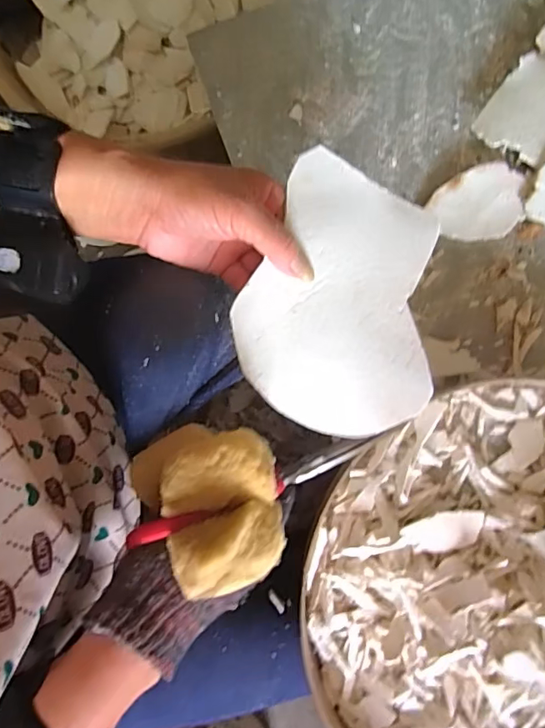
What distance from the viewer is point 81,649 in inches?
10.85

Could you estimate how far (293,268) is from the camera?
1.020 feet

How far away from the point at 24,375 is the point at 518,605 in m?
0.35

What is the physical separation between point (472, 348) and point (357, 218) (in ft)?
0.50

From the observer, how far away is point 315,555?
37.0cm

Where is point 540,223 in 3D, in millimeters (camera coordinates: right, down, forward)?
(226, -120, 405)

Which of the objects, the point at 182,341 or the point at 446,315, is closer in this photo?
the point at 446,315

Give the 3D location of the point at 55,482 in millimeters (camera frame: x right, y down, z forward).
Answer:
(-124, 67, 307)

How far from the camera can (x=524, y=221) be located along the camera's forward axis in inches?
16.14

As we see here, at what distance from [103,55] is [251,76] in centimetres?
43.0

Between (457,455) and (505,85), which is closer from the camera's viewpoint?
(457,455)

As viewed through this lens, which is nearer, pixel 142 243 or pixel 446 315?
pixel 142 243

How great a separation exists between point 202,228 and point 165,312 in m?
0.17

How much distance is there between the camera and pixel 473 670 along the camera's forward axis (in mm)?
349

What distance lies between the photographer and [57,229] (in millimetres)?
303

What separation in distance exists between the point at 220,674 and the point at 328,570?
5.21 inches

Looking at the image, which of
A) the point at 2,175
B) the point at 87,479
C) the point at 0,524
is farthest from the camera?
the point at 87,479

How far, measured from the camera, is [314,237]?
325 millimetres

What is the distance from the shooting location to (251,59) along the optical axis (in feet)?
1.51

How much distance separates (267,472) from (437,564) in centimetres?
16.8

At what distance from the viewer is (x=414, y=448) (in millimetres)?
372

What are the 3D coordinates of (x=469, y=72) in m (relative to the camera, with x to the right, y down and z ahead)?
(0.181, -0.267, 0.438)

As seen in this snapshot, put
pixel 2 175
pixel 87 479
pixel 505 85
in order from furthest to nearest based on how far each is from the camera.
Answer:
pixel 505 85 > pixel 87 479 > pixel 2 175
